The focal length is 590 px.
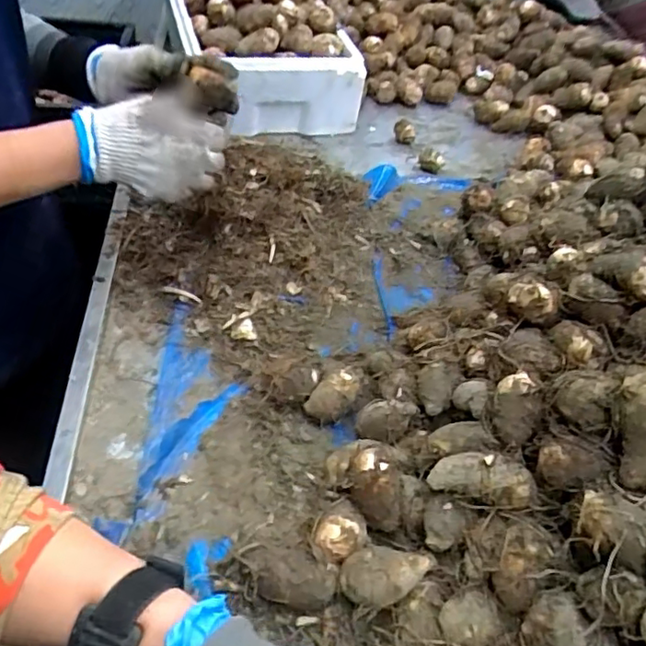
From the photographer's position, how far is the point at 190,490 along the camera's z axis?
20.39 inches

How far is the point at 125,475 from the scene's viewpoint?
52.6 cm

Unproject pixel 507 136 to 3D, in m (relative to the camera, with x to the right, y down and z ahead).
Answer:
(0.358, -0.362, 1.137)

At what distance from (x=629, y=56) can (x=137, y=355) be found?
49.10 inches

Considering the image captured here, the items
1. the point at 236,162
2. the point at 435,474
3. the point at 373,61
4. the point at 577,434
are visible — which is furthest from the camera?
the point at 373,61

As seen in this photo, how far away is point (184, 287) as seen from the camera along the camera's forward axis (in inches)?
27.07

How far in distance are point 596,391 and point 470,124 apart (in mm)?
857

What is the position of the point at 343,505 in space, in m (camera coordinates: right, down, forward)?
(0.017, 0.154, 0.493)

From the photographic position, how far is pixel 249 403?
1.923ft

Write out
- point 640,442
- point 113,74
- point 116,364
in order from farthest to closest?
point 113,74 > point 116,364 > point 640,442

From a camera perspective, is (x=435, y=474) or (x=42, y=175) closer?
(x=435, y=474)

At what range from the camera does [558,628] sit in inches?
15.21

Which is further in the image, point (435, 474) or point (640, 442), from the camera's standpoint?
point (435, 474)

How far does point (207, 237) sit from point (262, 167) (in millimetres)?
151

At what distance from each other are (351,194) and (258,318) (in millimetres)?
279

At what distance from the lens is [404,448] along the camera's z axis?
54.3 centimetres

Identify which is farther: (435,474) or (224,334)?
(224,334)

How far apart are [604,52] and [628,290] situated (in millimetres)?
992

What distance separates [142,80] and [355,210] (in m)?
0.330

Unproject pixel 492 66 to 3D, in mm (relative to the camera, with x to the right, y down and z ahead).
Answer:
(371, -561, 1281)

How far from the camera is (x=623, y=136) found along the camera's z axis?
1112mm

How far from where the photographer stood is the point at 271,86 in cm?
92.4

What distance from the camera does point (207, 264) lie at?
706 millimetres
